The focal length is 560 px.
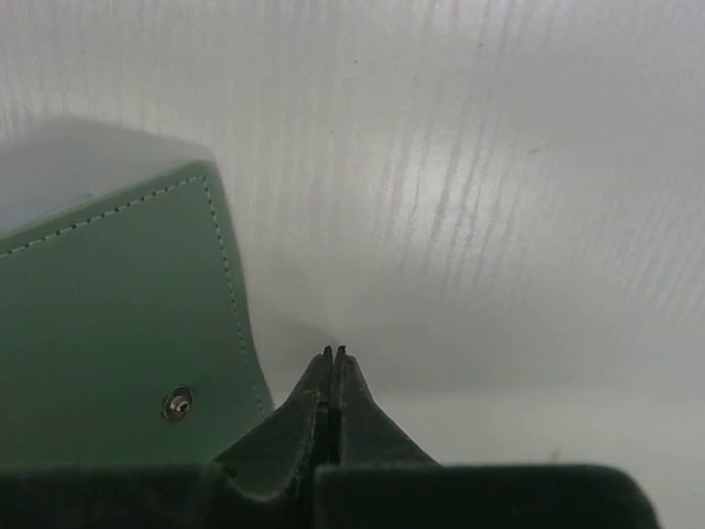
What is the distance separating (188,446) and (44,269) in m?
0.06

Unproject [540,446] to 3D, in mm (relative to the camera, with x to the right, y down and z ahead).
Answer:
(62, 60, 179)

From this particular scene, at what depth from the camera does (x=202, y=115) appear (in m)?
0.13

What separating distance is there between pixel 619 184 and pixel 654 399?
7.7cm

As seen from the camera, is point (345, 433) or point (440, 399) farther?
point (440, 399)

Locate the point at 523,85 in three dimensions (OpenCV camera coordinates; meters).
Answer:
(0.040, -0.042, 0.131)

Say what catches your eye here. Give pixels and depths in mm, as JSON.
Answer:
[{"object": "holder", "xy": [74, 337], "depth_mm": 118}]

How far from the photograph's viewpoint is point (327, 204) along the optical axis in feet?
0.45

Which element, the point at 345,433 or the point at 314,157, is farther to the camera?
the point at 314,157

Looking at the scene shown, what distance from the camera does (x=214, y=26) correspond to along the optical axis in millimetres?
120

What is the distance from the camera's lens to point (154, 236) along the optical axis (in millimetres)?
125

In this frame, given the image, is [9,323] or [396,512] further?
[9,323]

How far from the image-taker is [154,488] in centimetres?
3.3

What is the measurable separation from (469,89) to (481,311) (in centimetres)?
6.0

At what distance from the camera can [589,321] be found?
0.526 ft

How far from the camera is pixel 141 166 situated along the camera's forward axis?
0.13m

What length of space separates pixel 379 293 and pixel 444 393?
4.1 centimetres

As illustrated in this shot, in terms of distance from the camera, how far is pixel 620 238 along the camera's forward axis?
0.15m
